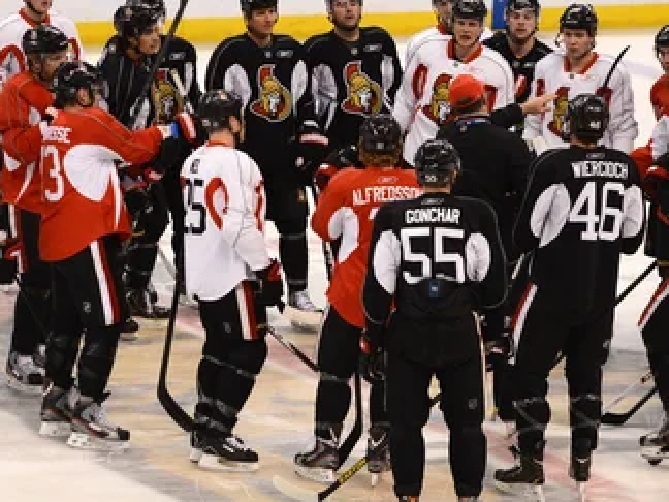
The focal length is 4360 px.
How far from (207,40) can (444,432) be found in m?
16.0

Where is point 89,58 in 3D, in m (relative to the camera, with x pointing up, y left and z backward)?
(1.41, 1.79, -31.93)

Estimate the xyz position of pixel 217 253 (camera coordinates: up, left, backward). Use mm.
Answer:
(-8, 426, -15895)

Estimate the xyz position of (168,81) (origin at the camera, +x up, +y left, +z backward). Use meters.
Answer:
(0.77, 0.76, -19.89)

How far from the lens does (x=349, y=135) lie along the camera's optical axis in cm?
2040

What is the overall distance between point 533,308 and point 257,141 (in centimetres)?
472

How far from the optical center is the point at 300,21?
33642 mm

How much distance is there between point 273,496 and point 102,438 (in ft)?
3.92

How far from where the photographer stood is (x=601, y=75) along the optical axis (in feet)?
63.1

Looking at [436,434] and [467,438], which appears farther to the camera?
[436,434]

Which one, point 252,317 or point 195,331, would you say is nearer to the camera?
point 252,317

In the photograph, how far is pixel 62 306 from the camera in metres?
16.9

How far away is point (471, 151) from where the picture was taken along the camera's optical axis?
55.5 ft

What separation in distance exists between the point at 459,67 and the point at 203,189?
375 centimetres

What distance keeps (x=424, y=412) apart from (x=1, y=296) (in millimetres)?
7245

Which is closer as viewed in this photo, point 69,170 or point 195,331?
point 69,170

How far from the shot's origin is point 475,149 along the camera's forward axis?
16.9m

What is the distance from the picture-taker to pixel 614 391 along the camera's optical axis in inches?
748

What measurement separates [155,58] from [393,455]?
438 centimetres

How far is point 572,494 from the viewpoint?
16.1 metres

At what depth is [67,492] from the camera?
15.9 meters
